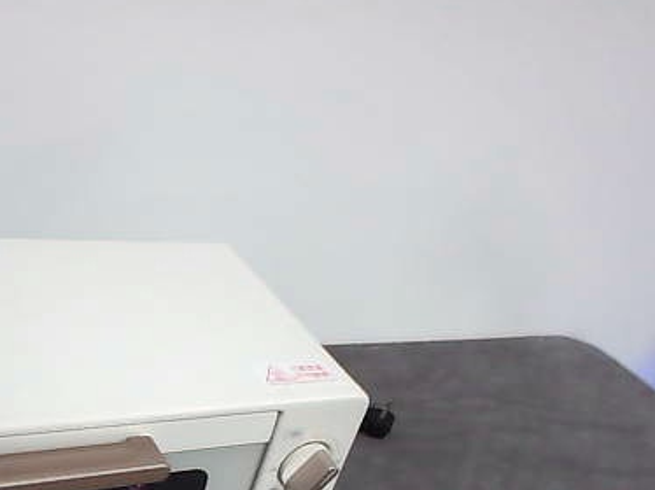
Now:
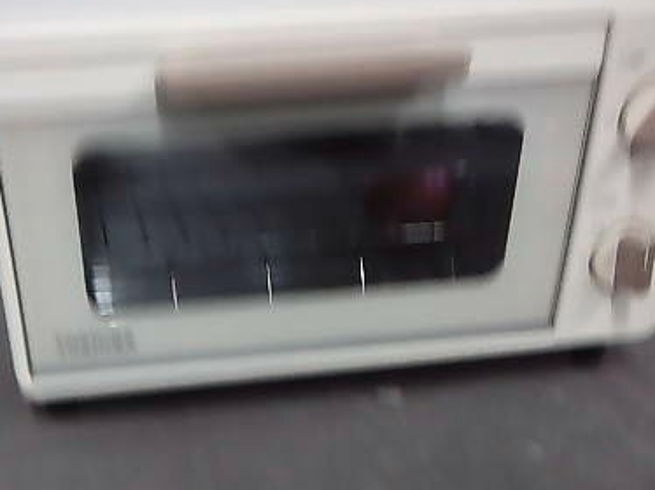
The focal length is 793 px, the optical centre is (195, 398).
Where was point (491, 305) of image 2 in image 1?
out of view
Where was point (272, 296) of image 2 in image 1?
out of view
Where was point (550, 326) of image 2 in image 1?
out of view
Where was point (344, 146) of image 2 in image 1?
out of view
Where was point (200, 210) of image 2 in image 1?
out of view
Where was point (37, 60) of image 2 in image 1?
out of view
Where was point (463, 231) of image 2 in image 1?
out of view
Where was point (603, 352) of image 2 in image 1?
out of view
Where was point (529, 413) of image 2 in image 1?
out of view
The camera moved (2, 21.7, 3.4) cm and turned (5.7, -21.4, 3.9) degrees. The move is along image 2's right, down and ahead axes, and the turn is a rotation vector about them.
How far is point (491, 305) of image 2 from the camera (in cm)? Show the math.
Same point in image 1: out of view, so can't triangulate
Depth by eye ≈ 43.6 cm
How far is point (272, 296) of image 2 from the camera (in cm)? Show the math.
Same point in image 1: out of view, so can't triangulate
Depth by eye ≈ 41.8 cm
